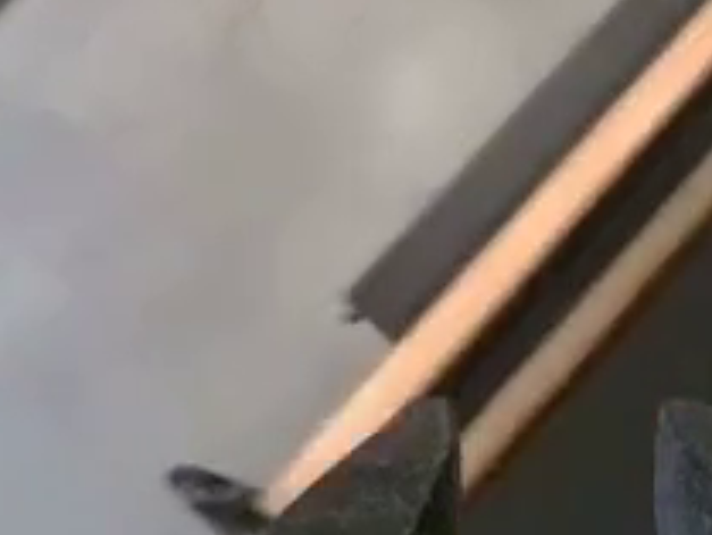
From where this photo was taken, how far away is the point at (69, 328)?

The point at (69, 328) appears at a camera distance of 156.9cm.

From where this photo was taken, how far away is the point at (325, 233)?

The point at (325, 233) appears at a camera distance of 148.6cm.

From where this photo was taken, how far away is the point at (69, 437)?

The point at (69, 437) appears at a camera distance of 151.1cm.

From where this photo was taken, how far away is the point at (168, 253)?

The point at (168, 253) appears at a camera distance of 155.7cm.

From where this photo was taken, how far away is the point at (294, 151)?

The point at (294, 151) appears at a camera distance of 154.6cm.

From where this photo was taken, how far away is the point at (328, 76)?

The point at (328, 76) appears at a camera distance of 156.9cm.

